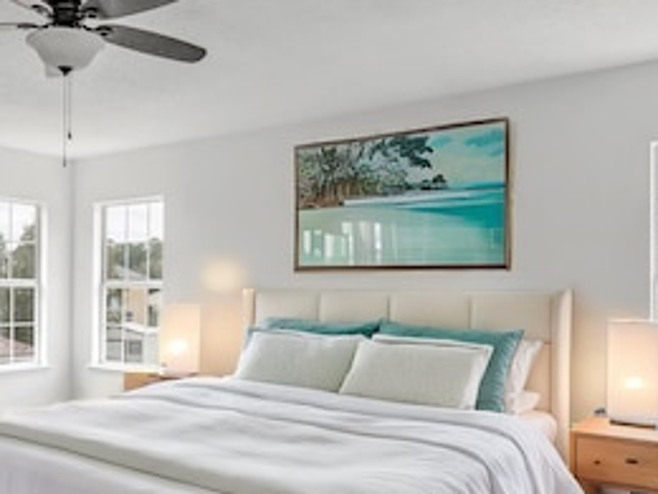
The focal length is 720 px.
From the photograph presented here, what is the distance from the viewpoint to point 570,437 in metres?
3.87

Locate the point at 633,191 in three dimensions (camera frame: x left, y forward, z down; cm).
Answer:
(-166, 436, -30)

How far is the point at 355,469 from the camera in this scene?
2599 mm

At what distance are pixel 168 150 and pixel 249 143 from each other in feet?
2.75

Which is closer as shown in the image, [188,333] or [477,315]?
[477,315]

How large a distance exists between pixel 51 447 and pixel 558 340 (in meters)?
2.87

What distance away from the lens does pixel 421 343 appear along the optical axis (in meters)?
4.11

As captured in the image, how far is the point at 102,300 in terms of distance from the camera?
6545 mm

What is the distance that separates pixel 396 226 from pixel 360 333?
2.70 feet

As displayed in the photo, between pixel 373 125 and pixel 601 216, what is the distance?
161 centimetres

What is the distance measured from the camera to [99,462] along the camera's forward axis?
2.69 m

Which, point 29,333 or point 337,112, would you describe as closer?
point 337,112

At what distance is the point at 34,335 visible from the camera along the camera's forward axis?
6.33 m

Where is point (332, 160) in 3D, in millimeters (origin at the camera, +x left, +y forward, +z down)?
(9, 5293, -612)

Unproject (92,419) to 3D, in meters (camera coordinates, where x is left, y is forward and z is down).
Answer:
(1.10, 3.15, 0.80)

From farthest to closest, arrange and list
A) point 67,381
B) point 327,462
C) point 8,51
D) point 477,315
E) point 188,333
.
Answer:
1. point 67,381
2. point 188,333
3. point 477,315
4. point 8,51
5. point 327,462

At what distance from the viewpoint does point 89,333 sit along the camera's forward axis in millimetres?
6507

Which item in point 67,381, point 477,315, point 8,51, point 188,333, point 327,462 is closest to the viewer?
point 327,462

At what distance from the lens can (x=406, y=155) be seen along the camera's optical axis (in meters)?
5.01

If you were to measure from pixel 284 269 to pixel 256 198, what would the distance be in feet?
2.04

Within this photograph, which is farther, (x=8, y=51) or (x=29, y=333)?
(x=29, y=333)

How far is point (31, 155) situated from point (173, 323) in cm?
215

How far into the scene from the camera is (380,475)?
2549 millimetres
